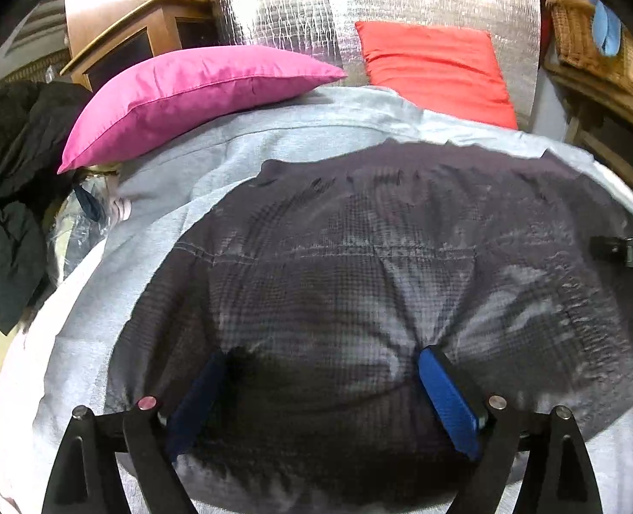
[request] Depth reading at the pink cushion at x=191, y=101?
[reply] 267 mm
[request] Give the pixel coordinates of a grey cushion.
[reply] not visible
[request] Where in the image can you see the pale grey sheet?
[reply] x=183, y=184
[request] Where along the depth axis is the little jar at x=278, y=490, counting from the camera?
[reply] not visible
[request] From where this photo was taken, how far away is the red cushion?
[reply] 487 mm
